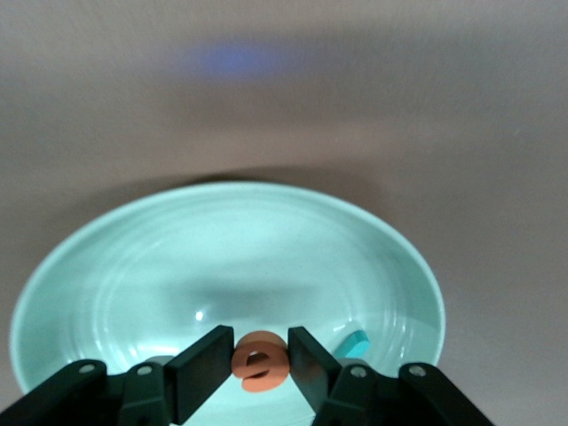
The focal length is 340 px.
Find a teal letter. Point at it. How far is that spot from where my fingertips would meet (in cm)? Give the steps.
Where the fingertips would meet: pixel (263, 339), depth ≈ 16.4 cm
Teal letter: pixel (357, 343), depth ≈ 19.1 cm
Ahead = object depth - fingertip depth = 19.1 - 16.4 = 2.7 cm
Right of the fingertips ≈ 5.0 cm
Down from the fingertips ≈ 1.2 cm
Total distance = √(ahead² + right² + down²) = √(2.7² + 5.0² + 1.2²) = 5.8 cm
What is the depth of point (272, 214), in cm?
14.9
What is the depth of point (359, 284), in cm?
17.4
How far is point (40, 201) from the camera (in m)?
0.14
